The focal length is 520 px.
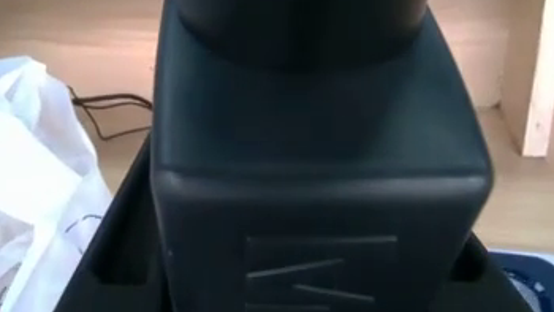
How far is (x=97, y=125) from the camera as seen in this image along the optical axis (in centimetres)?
55.6

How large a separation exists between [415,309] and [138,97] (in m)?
0.576

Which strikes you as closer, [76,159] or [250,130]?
[250,130]

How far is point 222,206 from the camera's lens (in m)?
0.056

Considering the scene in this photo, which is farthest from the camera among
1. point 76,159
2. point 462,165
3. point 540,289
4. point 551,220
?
point 551,220

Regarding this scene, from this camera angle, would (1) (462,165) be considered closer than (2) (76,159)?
Yes

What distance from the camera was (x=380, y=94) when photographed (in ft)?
0.207

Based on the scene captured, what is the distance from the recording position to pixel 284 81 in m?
0.063

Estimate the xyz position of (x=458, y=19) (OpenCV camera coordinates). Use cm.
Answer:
(17.2, -13.1, 50.9)

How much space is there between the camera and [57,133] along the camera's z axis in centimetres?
31.3

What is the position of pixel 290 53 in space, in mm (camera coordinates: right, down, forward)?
(1, -12, 62)

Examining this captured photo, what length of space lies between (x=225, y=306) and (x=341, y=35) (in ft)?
0.125

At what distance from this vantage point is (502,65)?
1.635 ft

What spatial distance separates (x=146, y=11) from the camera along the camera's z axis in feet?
1.926

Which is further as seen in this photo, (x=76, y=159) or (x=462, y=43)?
(x=462, y=43)

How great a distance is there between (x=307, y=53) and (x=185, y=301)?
1.42 inches

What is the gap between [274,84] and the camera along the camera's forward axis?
2.46 inches

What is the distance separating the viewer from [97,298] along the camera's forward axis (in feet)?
0.249

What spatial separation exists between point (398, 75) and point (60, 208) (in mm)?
237

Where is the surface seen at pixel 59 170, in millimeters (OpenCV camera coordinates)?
(-125, 8, 287)

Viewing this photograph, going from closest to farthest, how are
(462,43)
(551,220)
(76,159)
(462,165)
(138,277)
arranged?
(462,165) < (138,277) < (76,159) < (551,220) < (462,43)

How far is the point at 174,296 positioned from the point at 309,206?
25mm

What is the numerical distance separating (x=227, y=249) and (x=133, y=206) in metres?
0.037
